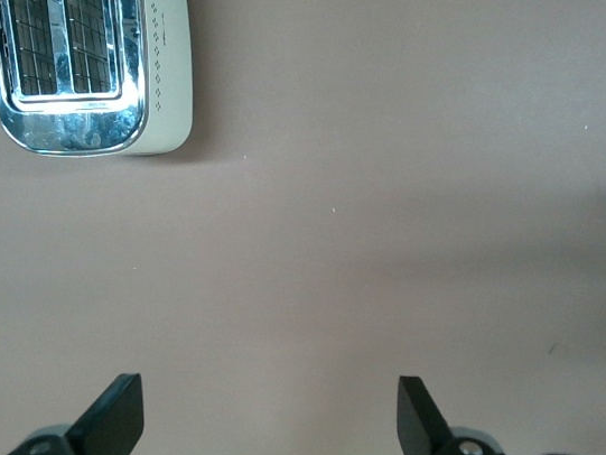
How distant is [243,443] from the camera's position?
2.131ft

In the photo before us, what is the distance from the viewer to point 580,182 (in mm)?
574

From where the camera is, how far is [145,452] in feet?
2.156

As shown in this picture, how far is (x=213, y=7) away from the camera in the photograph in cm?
55.3

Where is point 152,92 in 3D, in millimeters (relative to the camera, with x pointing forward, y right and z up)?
(424, -147, 132)

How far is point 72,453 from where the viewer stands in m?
0.108

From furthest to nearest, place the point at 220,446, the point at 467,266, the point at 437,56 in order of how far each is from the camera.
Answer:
the point at 220,446 → the point at 467,266 → the point at 437,56

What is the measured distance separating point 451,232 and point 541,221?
12.0cm

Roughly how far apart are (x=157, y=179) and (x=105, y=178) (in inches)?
2.85

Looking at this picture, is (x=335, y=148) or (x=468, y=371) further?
(x=468, y=371)

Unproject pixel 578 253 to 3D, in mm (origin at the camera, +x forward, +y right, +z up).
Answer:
(589, 374, -36)

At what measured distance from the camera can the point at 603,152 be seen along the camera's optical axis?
56.8 centimetres

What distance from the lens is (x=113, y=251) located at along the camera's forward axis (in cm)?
60.9

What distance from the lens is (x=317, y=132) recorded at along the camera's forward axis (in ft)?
1.885

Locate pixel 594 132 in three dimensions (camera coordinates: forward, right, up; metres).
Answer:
(0.564, 0.376, 0.122)

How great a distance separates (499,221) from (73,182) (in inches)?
23.00

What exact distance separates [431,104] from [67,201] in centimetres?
51.1

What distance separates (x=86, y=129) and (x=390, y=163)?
362 mm

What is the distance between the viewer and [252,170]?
1.919 feet

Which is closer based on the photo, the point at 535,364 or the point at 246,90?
the point at 246,90

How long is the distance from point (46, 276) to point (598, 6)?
81.4 cm

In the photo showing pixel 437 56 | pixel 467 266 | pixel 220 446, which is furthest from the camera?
pixel 220 446
